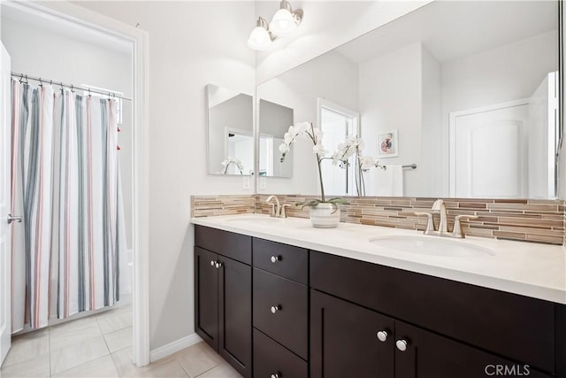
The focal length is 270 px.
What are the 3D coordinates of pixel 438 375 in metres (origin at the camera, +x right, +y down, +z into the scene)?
(0.42, 0.51, 0.73)

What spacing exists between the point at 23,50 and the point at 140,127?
5.02 feet

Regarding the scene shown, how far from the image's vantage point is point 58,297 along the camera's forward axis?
2.04 metres

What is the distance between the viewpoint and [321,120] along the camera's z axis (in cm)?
177

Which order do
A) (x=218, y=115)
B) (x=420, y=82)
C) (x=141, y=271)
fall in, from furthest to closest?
1. (x=218, y=115)
2. (x=141, y=271)
3. (x=420, y=82)

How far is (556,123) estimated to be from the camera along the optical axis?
97 cm

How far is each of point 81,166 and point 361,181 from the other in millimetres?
2183

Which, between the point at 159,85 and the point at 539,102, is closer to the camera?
the point at 539,102

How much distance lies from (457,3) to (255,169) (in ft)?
5.29

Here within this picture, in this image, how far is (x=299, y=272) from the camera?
1111 millimetres

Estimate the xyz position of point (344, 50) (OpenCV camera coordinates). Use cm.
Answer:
(38, -85, 163)

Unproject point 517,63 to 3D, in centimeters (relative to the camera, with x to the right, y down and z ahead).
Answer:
(93, -50, 105)

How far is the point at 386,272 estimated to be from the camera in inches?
32.9

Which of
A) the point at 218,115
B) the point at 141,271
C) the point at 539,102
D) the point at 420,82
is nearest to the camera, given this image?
the point at 539,102

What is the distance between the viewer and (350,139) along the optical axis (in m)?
1.57

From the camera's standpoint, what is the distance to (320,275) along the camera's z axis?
1.03 metres

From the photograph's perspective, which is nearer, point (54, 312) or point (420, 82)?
point (420, 82)

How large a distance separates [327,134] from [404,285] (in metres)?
1.14

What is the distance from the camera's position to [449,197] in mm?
1229

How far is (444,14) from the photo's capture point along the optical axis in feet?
4.12

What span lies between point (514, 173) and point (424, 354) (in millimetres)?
810

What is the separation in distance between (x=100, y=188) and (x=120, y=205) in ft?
0.72

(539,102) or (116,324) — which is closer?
(539,102)
